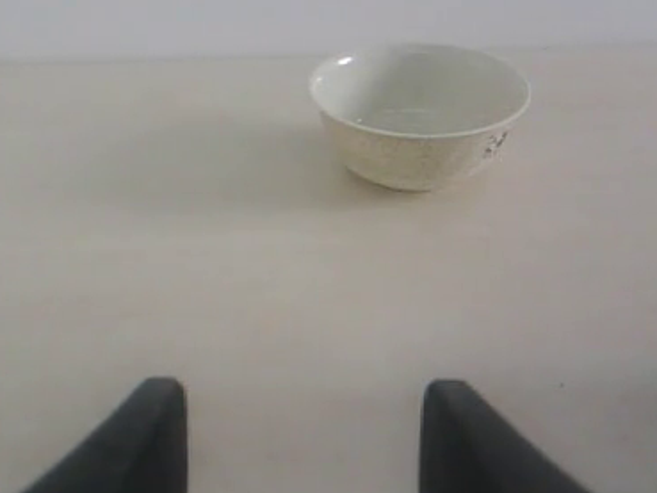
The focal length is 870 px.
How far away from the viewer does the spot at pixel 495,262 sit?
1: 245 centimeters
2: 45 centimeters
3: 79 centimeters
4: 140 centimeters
2: 45 centimeters
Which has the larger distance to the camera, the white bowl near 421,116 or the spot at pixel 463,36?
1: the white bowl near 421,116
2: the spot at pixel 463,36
2: the spot at pixel 463,36
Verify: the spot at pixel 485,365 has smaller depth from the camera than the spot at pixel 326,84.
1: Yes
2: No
1: Yes
